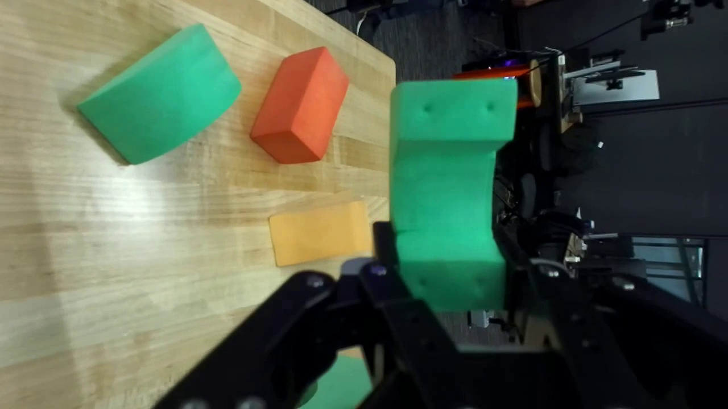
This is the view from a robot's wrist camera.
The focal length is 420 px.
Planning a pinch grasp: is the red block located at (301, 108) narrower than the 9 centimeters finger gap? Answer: Yes.
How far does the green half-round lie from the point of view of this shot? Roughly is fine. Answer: As far as I can tell, the green half-round is 19 centimeters from the camera.
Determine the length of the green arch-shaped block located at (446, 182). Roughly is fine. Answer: The longest side of the green arch-shaped block located at (446, 182) is approximately 8 centimeters.
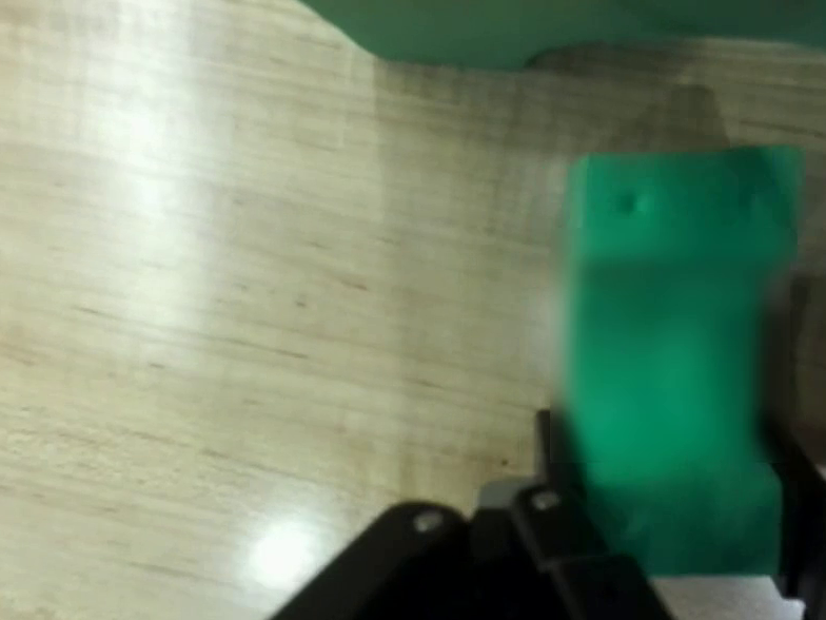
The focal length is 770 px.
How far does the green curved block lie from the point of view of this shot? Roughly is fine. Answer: As far as I can tell, the green curved block is 14 centimeters from the camera.
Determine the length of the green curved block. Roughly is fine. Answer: The longest side of the green curved block is approximately 7 centimeters.
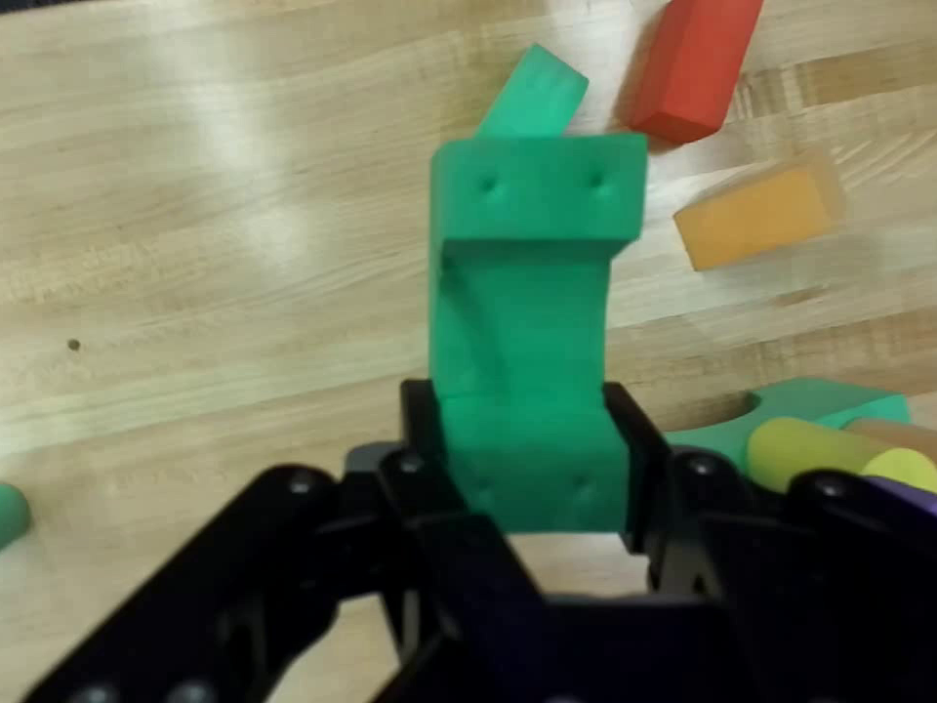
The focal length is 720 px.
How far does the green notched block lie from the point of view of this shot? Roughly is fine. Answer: As far as I can tell, the green notched block is 15 centimeters from the camera.
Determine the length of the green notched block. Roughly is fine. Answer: The longest side of the green notched block is approximately 8 centimeters.
